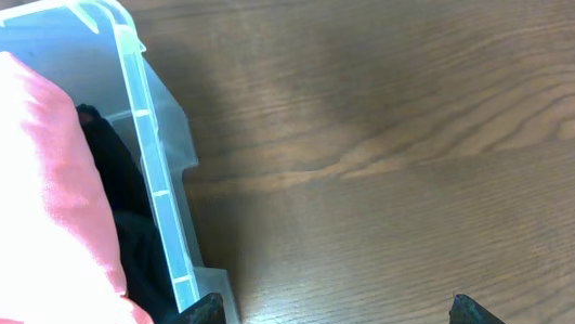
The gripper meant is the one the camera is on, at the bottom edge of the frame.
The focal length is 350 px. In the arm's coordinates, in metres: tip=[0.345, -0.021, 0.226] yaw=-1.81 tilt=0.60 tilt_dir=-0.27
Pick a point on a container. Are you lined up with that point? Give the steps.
Container: pixel (72, 37)
Going straight down, the gripper lands at: (331, 275)
Error right in the picture ≈ -0.180 m
Error up in the picture ≈ 0.164 m
Picture right, in the arm's axes = (cos(yaw), sin(yaw)) = (cos(-1.81), sin(-1.81)) = (-0.237, -0.972)
Picture up, in the arm's axes = (-sin(yaw), cos(yaw)) = (0.972, -0.237)
Move = error right * picture right + error up * picture up = -0.180 * (-0.237, -0.972) + 0.164 * (0.972, -0.237) = (0.202, 0.136) m
Goal = tip + move = (0.345, -0.021) + (0.202, 0.136) = (0.547, 0.115) m
Length of the move = sqrt(0.202^2 + 0.136^2) = 0.244 m
Lined up (within 0.02 m)? 0.244 >= 0.02, so no
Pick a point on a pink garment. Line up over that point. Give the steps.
Pink garment: pixel (69, 321)
Going straight down, the gripper lands at: (331, 275)
Error right in the picture ≈ -0.133 m
Error up in the picture ≈ -0.016 m
Picture right, in the arm's axes = (cos(yaw), sin(yaw)) = (cos(-1.81), sin(-1.81)) = (-0.237, -0.972)
Picture up, in the arm's axes = (-sin(yaw), cos(yaw)) = (0.972, -0.237)
Move = error right * picture right + error up * picture up = -0.133 * (-0.237, -0.972) + (-0.016) * (0.972, -0.237) = (0.016, 0.133) m
Goal = tip + move = (0.345, -0.021) + (0.016, 0.133) = (0.361, 0.112) m
Length of the move = sqrt(0.016^2 + 0.133^2) = 0.134 m
Lined up already (within 0.02 m)? 0.134 >= 0.02, so no
